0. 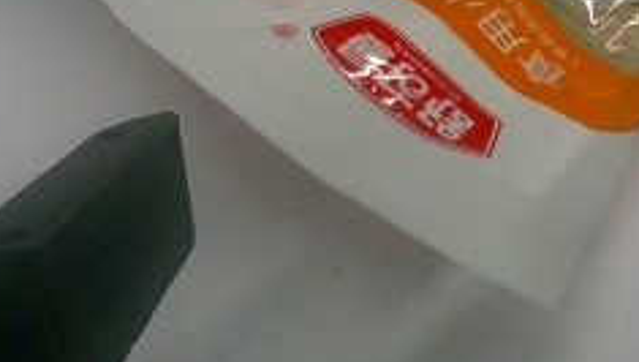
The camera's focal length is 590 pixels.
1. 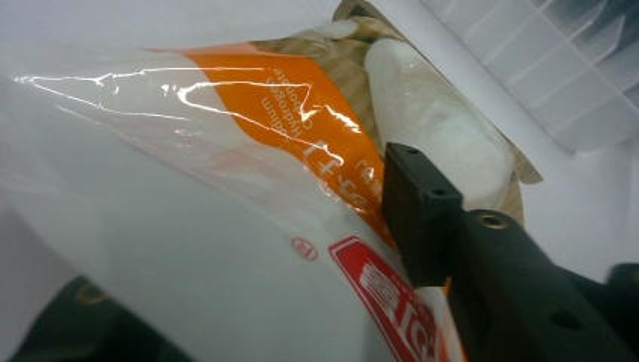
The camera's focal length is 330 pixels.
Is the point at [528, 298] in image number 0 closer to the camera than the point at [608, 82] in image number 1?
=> Yes.
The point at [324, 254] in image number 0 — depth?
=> 12.9 centimetres.
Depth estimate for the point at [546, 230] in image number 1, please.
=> 19.9 centimetres.
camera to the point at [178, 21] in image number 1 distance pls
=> 14.6 centimetres.
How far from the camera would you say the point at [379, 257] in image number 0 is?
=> 13.1 centimetres.
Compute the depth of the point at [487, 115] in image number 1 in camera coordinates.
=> 23.4 centimetres.
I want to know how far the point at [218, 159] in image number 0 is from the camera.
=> 13.7 centimetres.
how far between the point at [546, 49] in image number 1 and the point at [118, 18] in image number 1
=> 26.3 centimetres.
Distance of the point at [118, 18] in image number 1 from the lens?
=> 13.3 centimetres.
